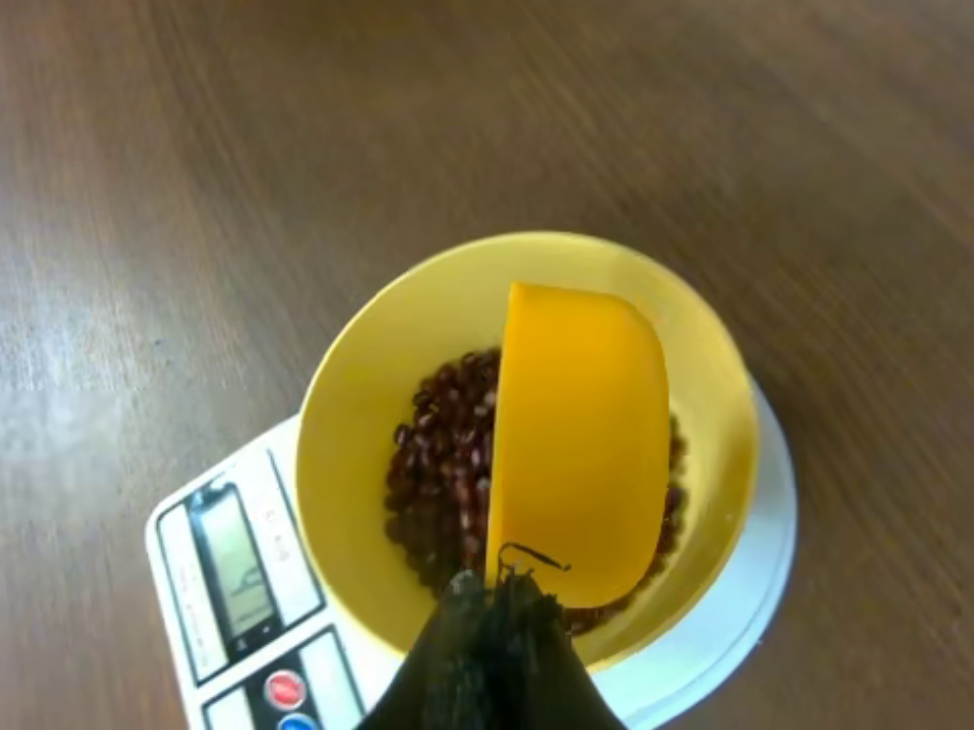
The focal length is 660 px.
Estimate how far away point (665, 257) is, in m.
0.280
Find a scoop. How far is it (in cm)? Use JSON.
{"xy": [580, 444], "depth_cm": 12.1}
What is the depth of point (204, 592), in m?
0.238
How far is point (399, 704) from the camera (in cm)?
6.0
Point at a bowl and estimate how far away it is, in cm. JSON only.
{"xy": [432, 318], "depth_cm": 20.8}
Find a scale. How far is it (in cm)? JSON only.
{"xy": [283, 670], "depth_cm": 21.8}
